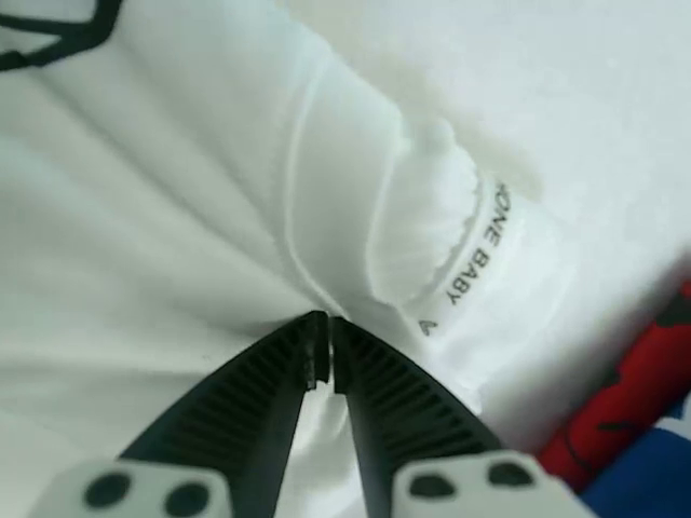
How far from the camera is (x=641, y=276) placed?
0.12 meters

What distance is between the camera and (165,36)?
96mm

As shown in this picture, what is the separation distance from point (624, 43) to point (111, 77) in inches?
4.21

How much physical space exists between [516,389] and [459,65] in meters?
0.08

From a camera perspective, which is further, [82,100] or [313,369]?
[313,369]

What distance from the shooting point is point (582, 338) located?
126 mm

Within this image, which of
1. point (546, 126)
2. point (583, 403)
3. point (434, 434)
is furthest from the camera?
point (583, 403)

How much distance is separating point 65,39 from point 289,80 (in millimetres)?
44

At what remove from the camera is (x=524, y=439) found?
136mm

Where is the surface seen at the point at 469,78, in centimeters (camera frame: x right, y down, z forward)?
(2.4, -3.9, 10.4)

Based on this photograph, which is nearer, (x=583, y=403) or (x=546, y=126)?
(x=546, y=126)

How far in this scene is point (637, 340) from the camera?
0.406 feet

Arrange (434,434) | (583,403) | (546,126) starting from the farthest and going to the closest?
1. (583,403)
2. (546,126)
3. (434,434)

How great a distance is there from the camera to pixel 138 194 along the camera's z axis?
0.11m

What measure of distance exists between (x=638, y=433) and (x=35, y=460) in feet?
0.51

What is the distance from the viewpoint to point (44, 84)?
9.8cm

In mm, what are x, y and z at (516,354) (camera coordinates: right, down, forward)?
(42, 25, 127)

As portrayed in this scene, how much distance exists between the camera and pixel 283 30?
9.9 cm

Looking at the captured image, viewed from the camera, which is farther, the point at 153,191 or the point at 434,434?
the point at 153,191

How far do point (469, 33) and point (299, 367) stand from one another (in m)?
0.08

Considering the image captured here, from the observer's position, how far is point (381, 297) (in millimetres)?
122

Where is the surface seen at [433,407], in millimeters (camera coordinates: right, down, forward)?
(15, 29, 95)
